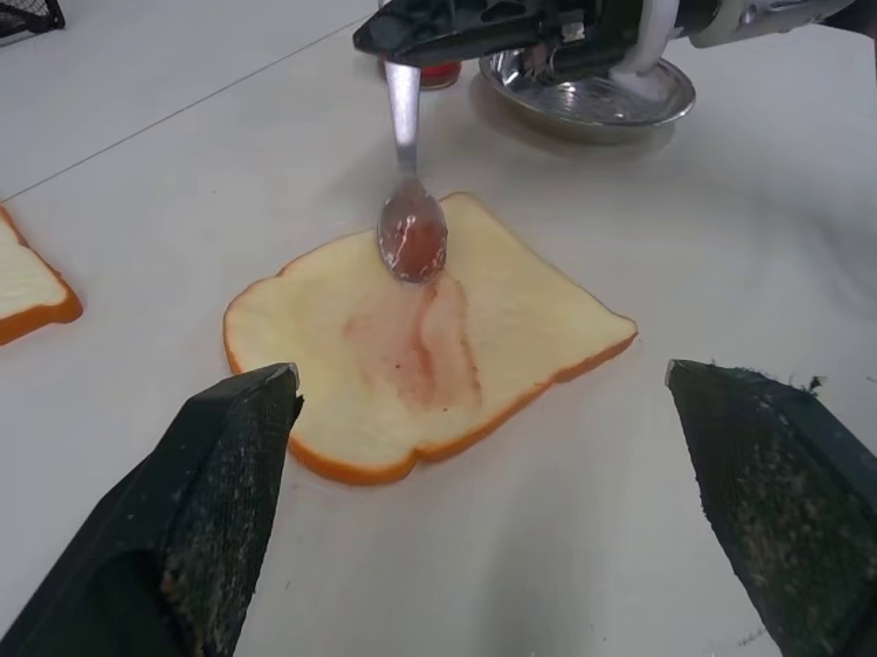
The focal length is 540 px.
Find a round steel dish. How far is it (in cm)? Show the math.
Position in the image: (607, 108)
Opposite edges: (498, 93), (693, 104)
Span in the image = √((693 − 498)² + (104 − 93)²) = 195 px
Physical span ≈ 12.0 cm
Distance from the camera = focal length × physical span ÷ span in the image = 540 × 12.0 ÷ 195 = 33.2 cm
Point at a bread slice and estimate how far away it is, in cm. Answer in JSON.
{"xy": [413, 370], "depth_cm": 19.1}
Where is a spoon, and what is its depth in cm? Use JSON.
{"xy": [413, 229], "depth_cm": 21.3}
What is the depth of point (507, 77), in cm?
34.6
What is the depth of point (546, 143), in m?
0.324
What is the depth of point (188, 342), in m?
0.203
